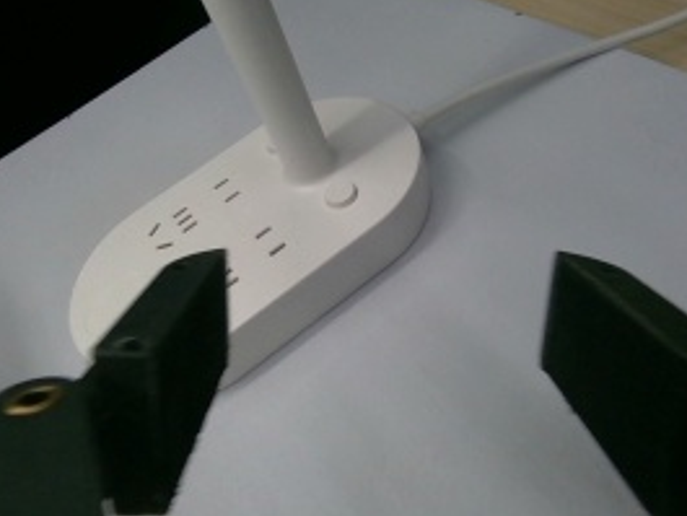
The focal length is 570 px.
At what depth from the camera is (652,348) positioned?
7.5 centimetres

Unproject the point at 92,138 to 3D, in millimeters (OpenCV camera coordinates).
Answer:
(-177, -84, 390)

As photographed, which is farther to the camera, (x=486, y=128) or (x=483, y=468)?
(x=486, y=128)

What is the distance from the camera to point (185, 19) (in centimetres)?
48.6

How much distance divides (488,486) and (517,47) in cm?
24.1

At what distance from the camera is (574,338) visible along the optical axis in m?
0.094

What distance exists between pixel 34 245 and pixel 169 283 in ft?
0.973

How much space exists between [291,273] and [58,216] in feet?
0.652

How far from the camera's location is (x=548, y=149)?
0.886 ft

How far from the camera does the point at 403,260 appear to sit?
0.255 m

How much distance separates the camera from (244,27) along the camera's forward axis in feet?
0.637

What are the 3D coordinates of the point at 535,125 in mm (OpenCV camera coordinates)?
(96, -66, 282)

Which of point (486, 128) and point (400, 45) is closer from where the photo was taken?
point (486, 128)

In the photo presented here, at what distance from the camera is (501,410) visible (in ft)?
0.668

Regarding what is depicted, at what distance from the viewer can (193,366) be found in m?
0.084

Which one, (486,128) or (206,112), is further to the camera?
(206,112)

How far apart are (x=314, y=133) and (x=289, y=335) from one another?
3.41 inches

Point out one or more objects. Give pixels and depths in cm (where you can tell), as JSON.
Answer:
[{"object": "post", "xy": [268, 63], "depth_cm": 20.7}, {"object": "round button", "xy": [340, 195], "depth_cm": 24.3}, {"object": "white cord", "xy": [613, 45]}]
